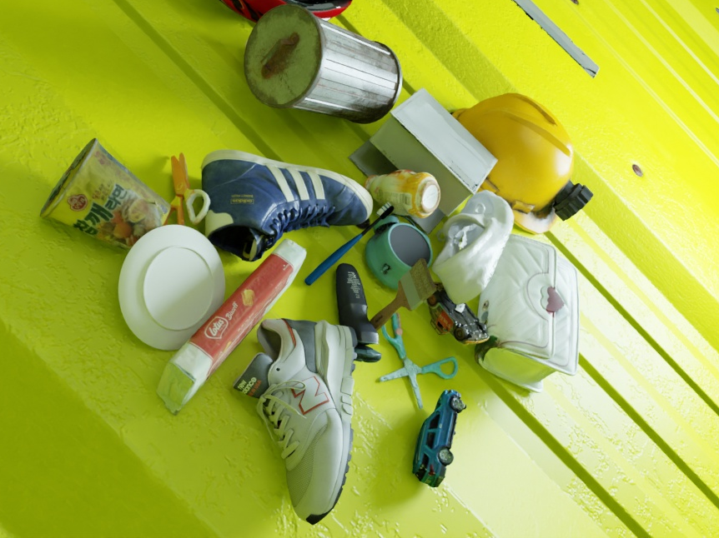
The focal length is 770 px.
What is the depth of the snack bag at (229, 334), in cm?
84.0
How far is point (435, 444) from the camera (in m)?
0.905
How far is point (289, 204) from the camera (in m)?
0.891
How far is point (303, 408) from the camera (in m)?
0.783
